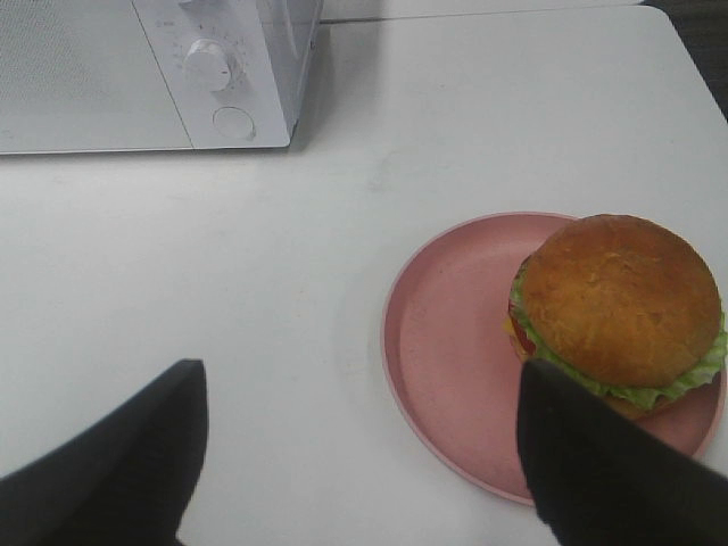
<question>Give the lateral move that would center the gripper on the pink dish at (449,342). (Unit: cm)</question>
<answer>Right by 6.3 cm</answer>
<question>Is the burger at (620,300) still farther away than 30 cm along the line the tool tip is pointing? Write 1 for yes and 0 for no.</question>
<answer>0</answer>
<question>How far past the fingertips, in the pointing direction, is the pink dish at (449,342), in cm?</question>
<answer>23.6 cm</answer>
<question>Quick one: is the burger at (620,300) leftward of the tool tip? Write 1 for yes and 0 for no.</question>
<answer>0</answer>
